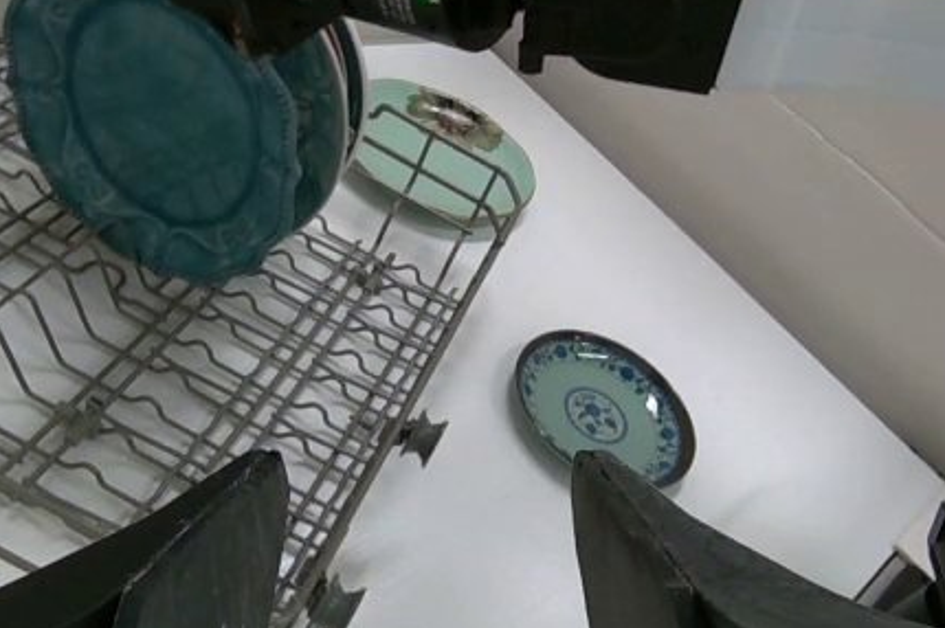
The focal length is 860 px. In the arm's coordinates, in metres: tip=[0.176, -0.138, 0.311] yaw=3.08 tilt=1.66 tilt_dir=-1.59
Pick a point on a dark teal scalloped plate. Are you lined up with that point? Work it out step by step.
Dark teal scalloped plate: pixel (157, 104)
Where the gripper would land if it went straight down: below the picture
Gap right in the picture ~ -0.110 m
Gap up in the picture ~ 0.363 m
Picture right, in the arm's axes = (cos(yaw), sin(yaw)) = (cos(3.08), sin(3.08)) = (-0.998, 0.062)
Picture up, in the arm's axes = (-sin(yaw), cos(yaw)) = (-0.062, -0.998)
Move = gap right * picture right + gap up * picture up = -0.110 * (-0.998, 0.062) + 0.363 * (-0.062, -0.998) = (0.087, -0.369) m
Target = tip + move = (0.176, -0.138) + (0.087, -0.369) = (0.263, -0.507) m
Distance to move = sqrt(0.087**2 + (-0.369)**2) = 0.379 m
Lined up (within 0.02 m)? 0.379 >= 0.02, so no
